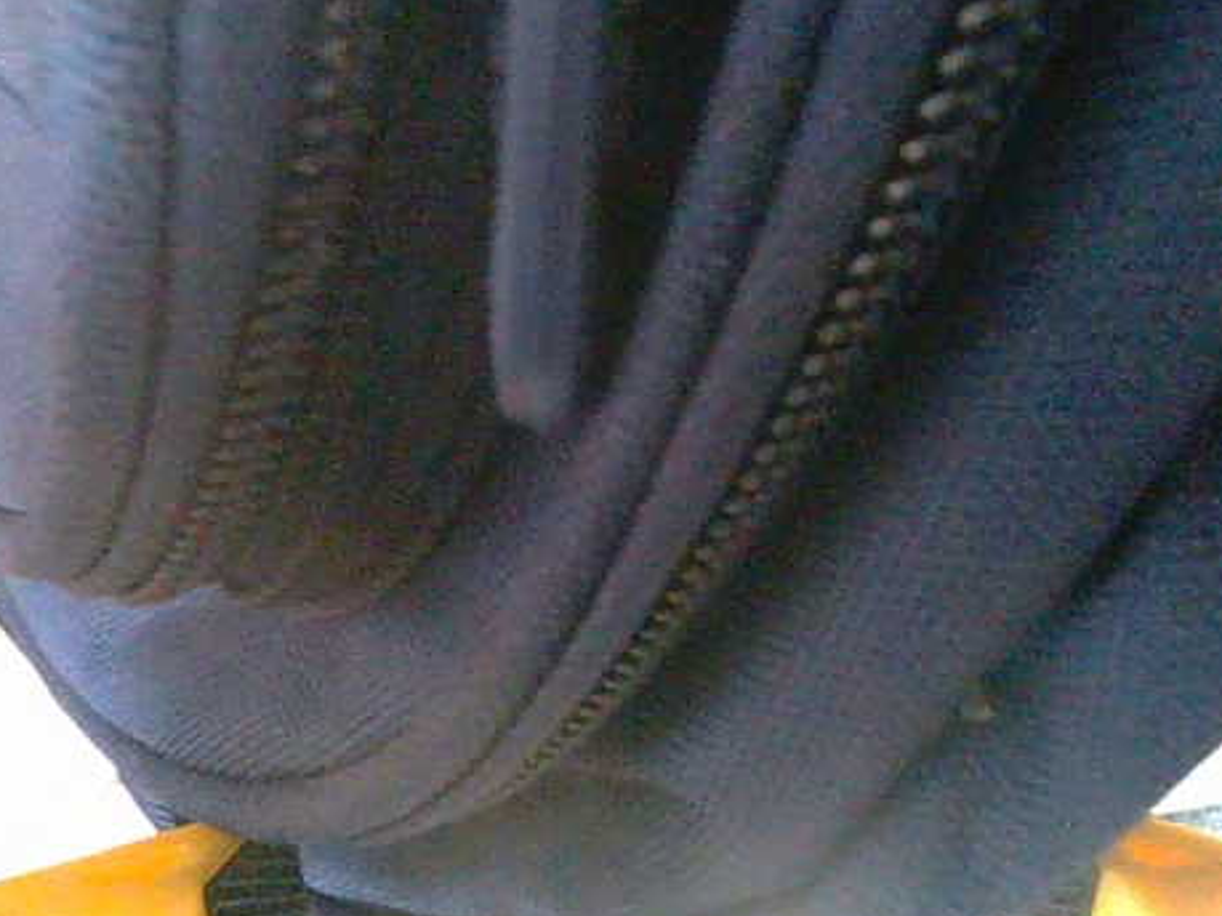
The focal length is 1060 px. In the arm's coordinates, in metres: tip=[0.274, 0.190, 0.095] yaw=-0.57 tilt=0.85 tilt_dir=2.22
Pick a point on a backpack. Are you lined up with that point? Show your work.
Backpack: pixel (826, 461)
Going straight down, the gripper lands at: (645, 860)
Gap right in the picture: about 0.025 m
Gap up in the picture: about 0.040 m
Picture right, in the arm's axes = (cos(yaw), sin(yaw)) = (cos(-0.57), sin(-0.57)) = (0.842, -0.540)
Picture up, in the arm's axes = (-sin(yaw), cos(yaw)) = (0.540, 0.842)
Move = gap right * picture right + gap up * picture up = 0.025 * (0.842, -0.540) + 0.040 * (0.540, 0.842) = (0.043, 0.020) m
Goal = tip + move = (0.274, 0.190) + (0.043, 0.020) = (0.317, 0.210) m
Length of the move = sqrt(0.043^2 + 0.020^2) = 0.047 m
Lined up (within 0.02 m)? 0.047 >= 0.02, so no
